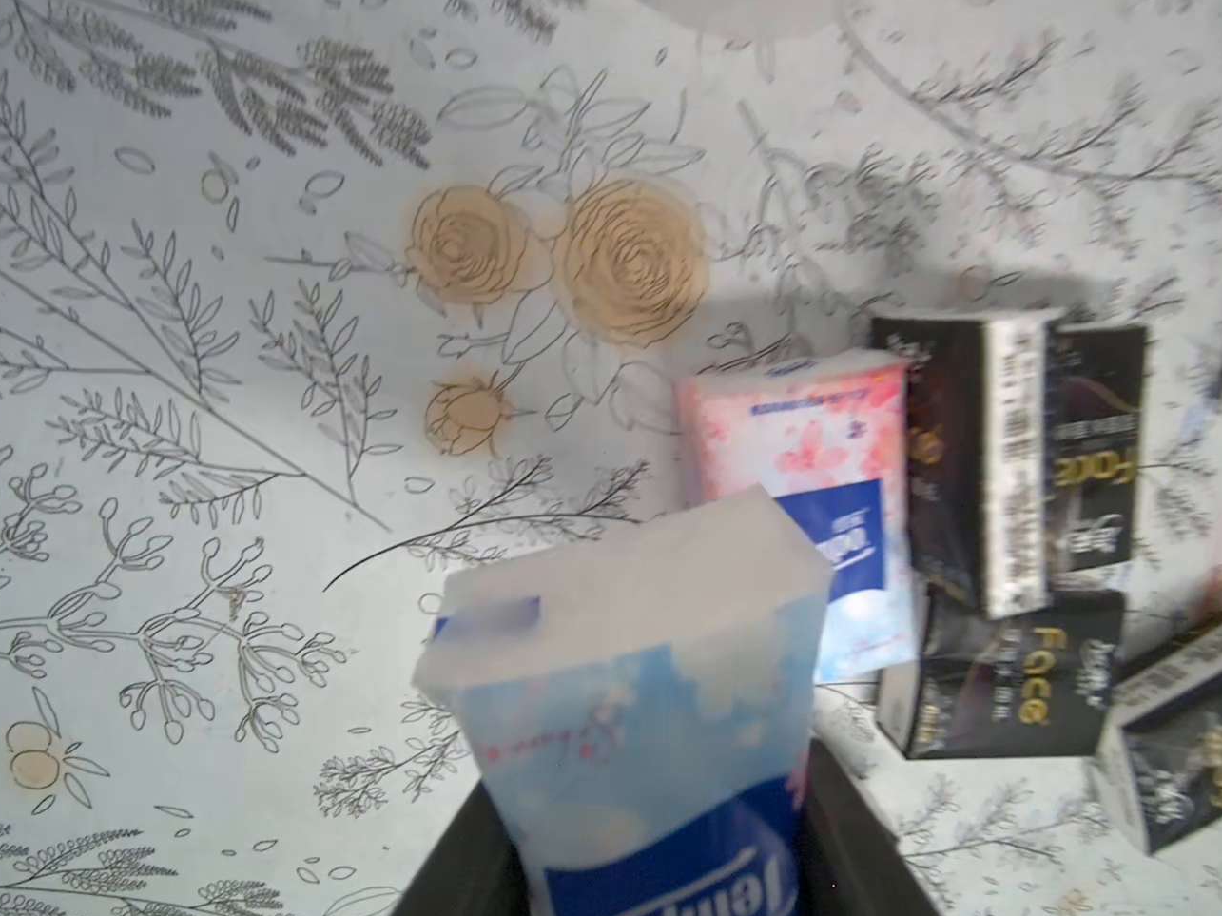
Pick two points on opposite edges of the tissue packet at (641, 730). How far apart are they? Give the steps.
True span ≈ 3.9 cm
Edge pixels: (460, 730), (810, 730)
Span in pixels = 810 - 460 = 350 px
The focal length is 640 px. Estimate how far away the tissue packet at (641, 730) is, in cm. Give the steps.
Depth = focal length * true span / span in pixels = 640 * 3.9 / 350 = 7.1 cm
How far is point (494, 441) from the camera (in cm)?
16.6
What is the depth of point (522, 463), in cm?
16.8
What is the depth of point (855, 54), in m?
0.165
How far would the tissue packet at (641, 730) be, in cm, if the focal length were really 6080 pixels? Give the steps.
Depth = focal length * true span / span in pixels = 6080 * 3.9 / 350 = 67.7 cm
